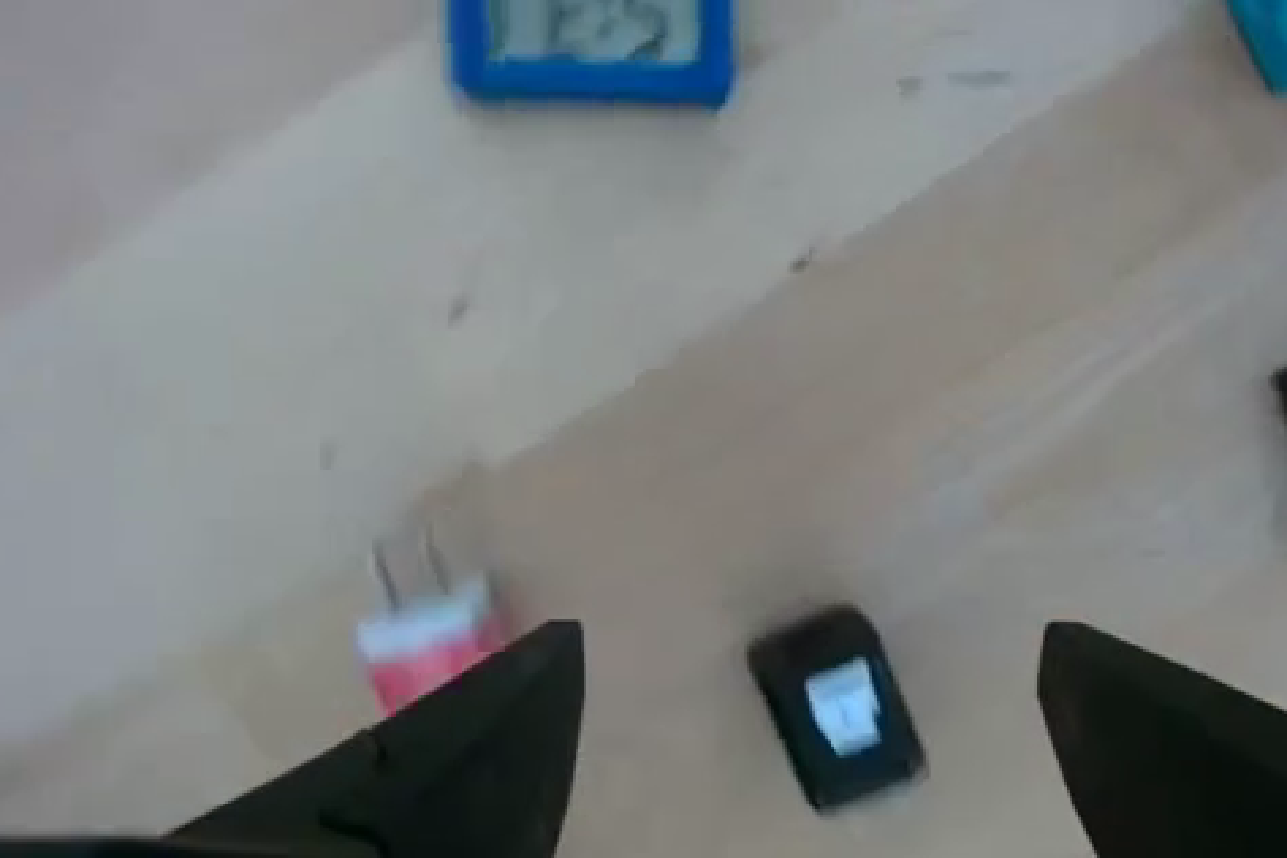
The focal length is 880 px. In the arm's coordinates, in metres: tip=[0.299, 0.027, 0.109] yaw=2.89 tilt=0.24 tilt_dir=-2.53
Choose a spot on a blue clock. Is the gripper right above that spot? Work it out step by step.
Blue clock: at (538, 50)
Going straight down, the gripper lands at: (698, 502)
Gap right in the picture: about -0.035 m
Gap up in the picture: about 0.103 m
Picture right, in the arm's axes = (cos(yaw), sin(yaw)) = (cos(2.89), sin(2.89)) = (-0.969, 0.249)
Picture up, in the arm's axes = (-sin(yaw), cos(yaw)) = (-0.249, -0.969)
Move = gap right * picture right + gap up * picture up = -0.035 * (-0.969, 0.249) + 0.103 * (-0.249, -0.969) = (0.008, -0.109) m
Goal = tip + move = (0.299, 0.027) + (0.008, -0.109) = (0.307, -0.082) m
Distance to move = sqrt(0.008^2 + (-0.109)^2) = 0.109 m
Lined up (within 0.02 m)? 0.109 >= 0.02, so no
